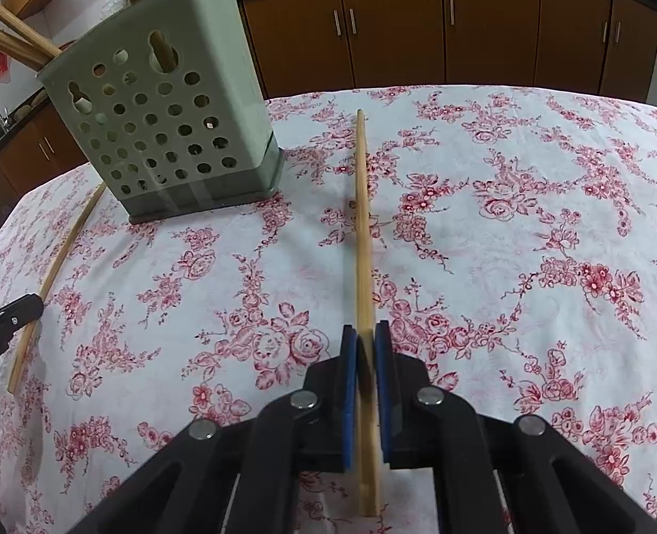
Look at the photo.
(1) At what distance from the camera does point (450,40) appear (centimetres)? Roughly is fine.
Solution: 98 centimetres.
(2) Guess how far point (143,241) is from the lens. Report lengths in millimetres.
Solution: 205 millimetres.
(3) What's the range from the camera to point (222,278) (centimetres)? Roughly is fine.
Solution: 17 centimetres.
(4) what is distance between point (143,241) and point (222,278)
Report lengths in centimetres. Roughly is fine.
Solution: 9 centimetres.
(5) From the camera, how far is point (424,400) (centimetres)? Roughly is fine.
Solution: 8 centimetres.
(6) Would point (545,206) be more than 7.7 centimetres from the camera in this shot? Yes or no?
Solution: Yes.
